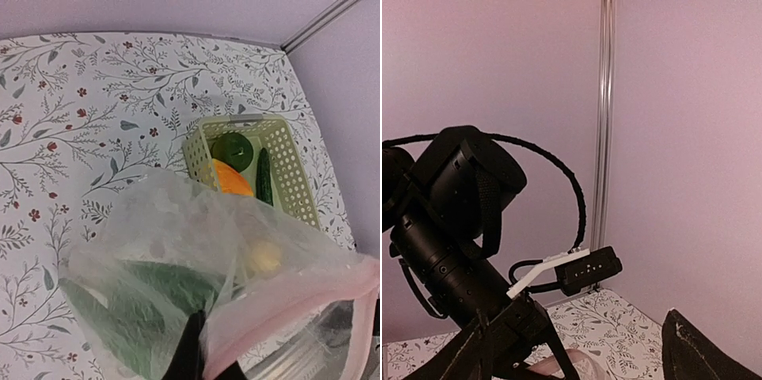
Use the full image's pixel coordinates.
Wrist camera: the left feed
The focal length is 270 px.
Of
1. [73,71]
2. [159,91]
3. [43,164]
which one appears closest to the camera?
[43,164]

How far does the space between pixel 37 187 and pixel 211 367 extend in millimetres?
366

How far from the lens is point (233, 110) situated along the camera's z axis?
54.7cm

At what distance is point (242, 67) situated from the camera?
0.597 m

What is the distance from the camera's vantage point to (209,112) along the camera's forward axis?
0.517 metres

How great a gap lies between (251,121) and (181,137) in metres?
0.128

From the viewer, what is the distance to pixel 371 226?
670mm

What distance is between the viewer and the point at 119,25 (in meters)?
0.465

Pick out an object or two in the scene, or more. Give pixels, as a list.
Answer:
- bag (174, 213)
- pinkish zipper (293, 293)

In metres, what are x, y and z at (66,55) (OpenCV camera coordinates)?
(-0.222, -0.237, 0.405)

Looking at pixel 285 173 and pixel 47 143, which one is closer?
pixel 47 143

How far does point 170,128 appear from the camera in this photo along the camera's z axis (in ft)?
1.535

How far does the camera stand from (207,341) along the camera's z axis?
7.4 centimetres

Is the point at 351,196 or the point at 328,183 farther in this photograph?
the point at 351,196

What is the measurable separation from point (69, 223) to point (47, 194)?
0.052m

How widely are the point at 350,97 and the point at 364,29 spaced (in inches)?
7.94

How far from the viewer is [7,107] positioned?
1.128 feet

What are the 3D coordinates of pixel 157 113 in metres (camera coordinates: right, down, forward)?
(-0.059, -0.135, 0.462)
